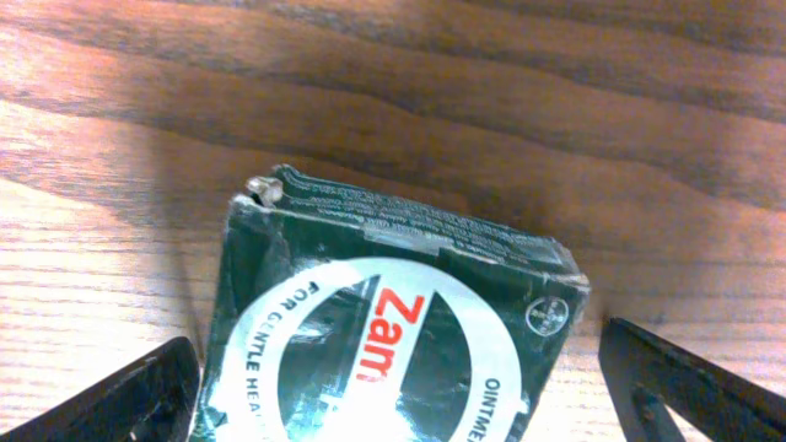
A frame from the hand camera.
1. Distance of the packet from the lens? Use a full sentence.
The packet appears at a camera distance of 7.1cm.
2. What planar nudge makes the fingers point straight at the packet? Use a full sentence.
For a straight-on approach to the packet, shift the end effector 0.2cm to the right and 2.7cm up.
